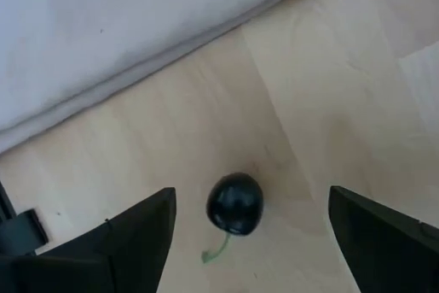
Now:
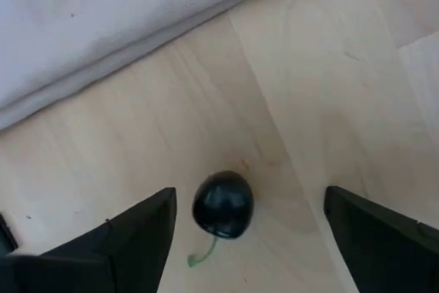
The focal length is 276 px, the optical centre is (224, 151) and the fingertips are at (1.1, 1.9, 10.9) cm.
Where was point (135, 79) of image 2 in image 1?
[158, 89]
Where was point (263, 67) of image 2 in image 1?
[272, 76]
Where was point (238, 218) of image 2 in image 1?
[248, 216]
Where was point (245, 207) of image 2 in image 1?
[255, 206]
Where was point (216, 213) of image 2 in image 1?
[229, 211]
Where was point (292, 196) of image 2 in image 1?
[298, 196]
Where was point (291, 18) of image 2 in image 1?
[298, 32]
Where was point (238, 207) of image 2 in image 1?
[248, 206]
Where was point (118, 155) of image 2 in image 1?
[141, 158]
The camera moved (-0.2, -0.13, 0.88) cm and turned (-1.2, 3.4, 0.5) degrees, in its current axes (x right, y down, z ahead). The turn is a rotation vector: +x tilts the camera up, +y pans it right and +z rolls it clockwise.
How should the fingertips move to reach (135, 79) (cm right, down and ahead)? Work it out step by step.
In image 1: (158, 89)
Lens distortion: small
Without the rotation = (158, 89) rotated by (1.2, -3.4, -0.5) degrees = (139, 82)
Shift in x = 139 - 135 = 4 px, too small to triangulate
Depth ~ 11.0 cm
Right of the camera = (x - centre x) * depth / focal length = (135 - 224) * 11.0 / 276 = -3.5 cm
Down from the camera = (y - centre y) * depth / focal length = (79 - 151) * 11.0 / 276 = -2.9 cm
From the fingertips = (right, down, depth) - fingertips = (-3.5, -2.9, 11.0) - (1.1, 1.9, 10.9) = (-4.6, -4.8, 0.1) cm
Between the fingers? no
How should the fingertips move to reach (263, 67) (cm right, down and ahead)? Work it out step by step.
In image 1: (272, 76)
Lens distortion: small
Without the rotation = (272, 76) rotated by (1.2, -3.4, -0.5) degrees = (255, 70)
Shift in x = 255 - 263 = -8 px, too small to triangulate
Depth ~ 9.7 cm
Right of the camera = (x - centre x) * depth / focal length = (263 - 224) * 9.7 / 276 = 1.4 cm
Down from the camera = (y - centre y) * depth / focal length = (67 - 151) * 9.7 / 276 = -3.0 cm
From the fingertips = (right, down, depth) - fingertips = (1.4, -3.0, 9.7) - (1.1, 1.9, 10.9) = (0.3, -4.9, -1.2) cm
Between the fingers? no
